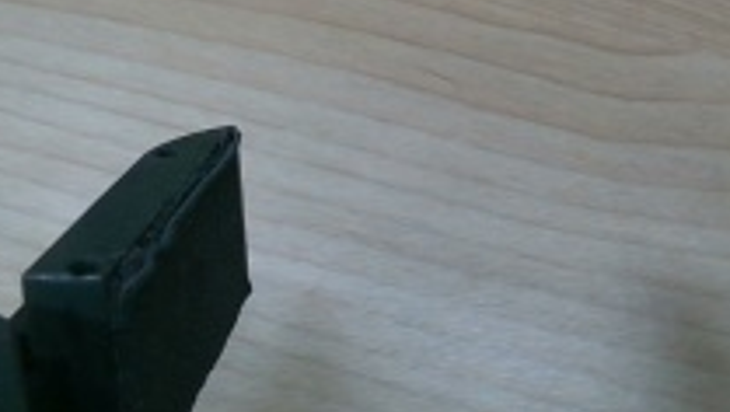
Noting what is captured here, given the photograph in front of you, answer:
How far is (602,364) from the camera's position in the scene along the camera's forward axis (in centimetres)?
11.4

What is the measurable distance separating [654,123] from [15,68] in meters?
0.12

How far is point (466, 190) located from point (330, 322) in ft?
0.10

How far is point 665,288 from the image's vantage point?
0.12 meters

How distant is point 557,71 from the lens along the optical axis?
13.4 cm

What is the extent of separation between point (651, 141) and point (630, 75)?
0.01m

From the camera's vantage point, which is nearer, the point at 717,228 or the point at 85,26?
the point at 717,228

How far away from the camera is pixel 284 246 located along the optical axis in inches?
5.03

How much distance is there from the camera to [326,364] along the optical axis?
0.12 metres

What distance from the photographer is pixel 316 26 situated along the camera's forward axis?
144 millimetres

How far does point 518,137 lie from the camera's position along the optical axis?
0.13 meters

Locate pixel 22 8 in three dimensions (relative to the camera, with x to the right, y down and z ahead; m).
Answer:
(-0.067, -0.039, 0.153)

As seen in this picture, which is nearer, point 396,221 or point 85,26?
point 396,221

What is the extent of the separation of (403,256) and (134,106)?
5.7 centimetres

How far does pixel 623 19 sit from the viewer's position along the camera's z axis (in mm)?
137

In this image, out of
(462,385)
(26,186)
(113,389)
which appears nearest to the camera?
(113,389)

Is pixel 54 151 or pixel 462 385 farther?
pixel 54 151

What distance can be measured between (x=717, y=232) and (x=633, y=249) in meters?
0.01

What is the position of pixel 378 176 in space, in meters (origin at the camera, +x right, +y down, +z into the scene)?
(0.003, -0.005, 0.130)

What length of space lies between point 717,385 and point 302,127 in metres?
0.08

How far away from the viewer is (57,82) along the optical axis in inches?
5.73

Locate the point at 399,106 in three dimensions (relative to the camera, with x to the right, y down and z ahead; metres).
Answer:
(0.006, -0.018, 0.135)

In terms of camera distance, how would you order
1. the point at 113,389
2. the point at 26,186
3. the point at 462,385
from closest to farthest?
the point at 113,389, the point at 462,385, the point at 26,186
